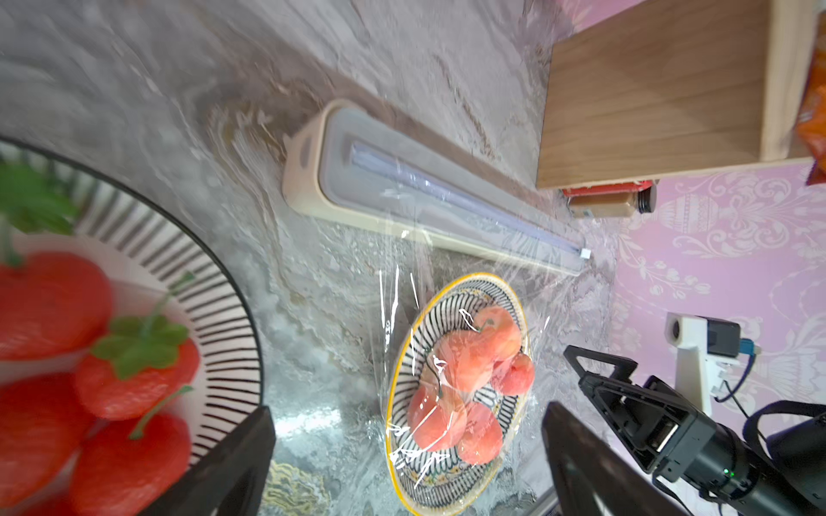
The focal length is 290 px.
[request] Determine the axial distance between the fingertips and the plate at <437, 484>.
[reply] 9cm
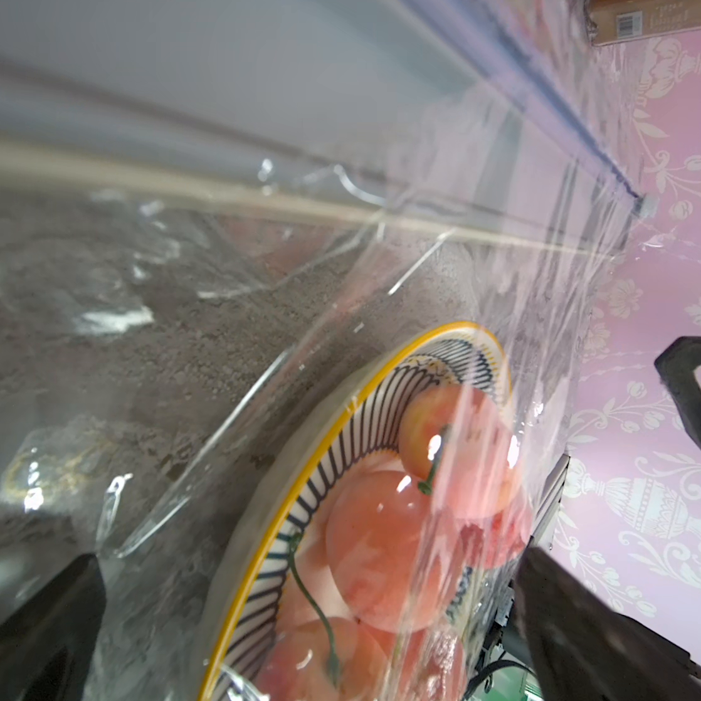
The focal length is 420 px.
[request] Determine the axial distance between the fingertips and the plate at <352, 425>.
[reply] 5cm
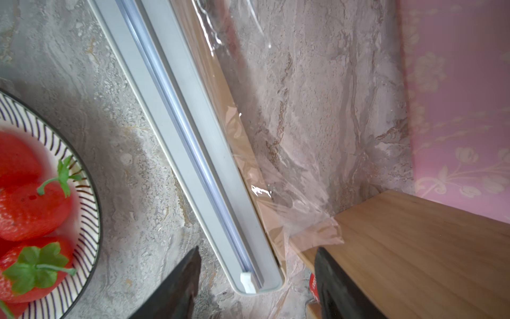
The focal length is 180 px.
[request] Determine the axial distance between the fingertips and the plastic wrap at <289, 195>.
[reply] 13cm
